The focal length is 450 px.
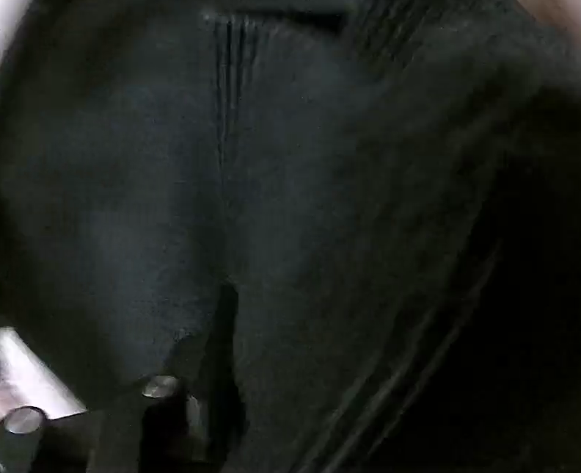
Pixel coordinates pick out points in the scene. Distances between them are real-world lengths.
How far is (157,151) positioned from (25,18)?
0.444 ft

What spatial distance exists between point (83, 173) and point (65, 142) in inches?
0.86

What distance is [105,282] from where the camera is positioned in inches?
8.79

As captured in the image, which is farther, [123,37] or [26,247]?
[26,247]

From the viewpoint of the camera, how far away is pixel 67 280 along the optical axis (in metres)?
0.240

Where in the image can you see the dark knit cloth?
(286, 127)

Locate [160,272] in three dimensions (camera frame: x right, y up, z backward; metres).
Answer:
(-0.059, -0.017, -0.201)

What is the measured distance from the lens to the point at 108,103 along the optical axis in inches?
7.66

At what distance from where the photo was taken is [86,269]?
23.0 centimetres

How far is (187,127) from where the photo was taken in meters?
0.175

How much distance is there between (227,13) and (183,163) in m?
0.063

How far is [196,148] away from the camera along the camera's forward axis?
0.174 m

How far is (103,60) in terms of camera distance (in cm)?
19.1

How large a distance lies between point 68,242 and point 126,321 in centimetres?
5.8

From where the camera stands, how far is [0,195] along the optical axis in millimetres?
255

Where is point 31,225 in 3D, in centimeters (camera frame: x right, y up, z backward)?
(-15.9, 0.3, -24.6)
